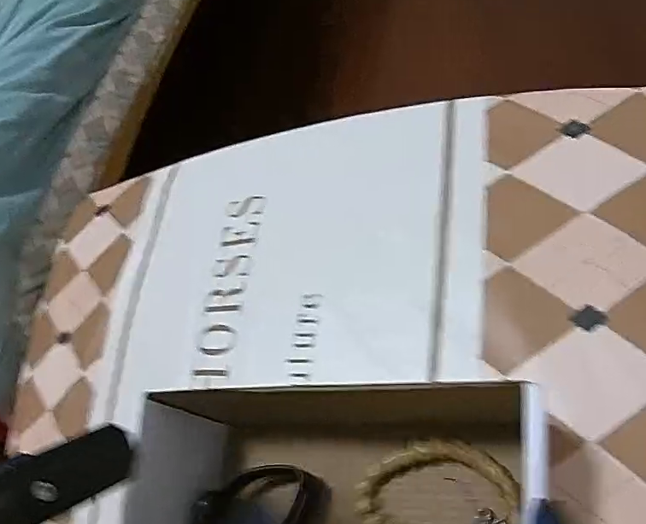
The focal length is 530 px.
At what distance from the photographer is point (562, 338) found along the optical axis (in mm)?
230

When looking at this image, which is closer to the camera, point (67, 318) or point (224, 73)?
point (67, 318)

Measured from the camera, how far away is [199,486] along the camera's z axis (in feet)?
0.83

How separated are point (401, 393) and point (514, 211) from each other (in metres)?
0.14

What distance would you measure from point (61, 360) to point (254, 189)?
209 mm

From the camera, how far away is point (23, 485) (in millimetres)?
110

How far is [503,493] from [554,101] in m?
0.23

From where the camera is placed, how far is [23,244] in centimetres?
49.2

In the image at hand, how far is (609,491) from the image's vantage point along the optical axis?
0.614 feet

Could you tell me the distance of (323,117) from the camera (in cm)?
107.7

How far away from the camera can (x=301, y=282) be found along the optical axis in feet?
1.02

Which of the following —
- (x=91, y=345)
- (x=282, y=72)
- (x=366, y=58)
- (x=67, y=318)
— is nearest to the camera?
(x=91, y=345)

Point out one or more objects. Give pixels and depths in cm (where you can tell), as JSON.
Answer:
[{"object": "teal blanket", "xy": [2, 102], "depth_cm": 48.1}, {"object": "black band", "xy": [267, 503]}, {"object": "bead bracelet", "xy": [437, 512]}]

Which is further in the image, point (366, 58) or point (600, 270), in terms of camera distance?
point (366, 58)

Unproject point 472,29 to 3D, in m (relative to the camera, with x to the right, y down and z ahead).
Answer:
(0.296, -0.518, 1.034)

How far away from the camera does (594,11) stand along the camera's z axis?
3.058ft

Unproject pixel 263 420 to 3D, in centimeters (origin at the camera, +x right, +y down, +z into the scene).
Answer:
(-3.1, 7.9, 25.9)

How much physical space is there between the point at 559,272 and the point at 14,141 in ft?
1.73
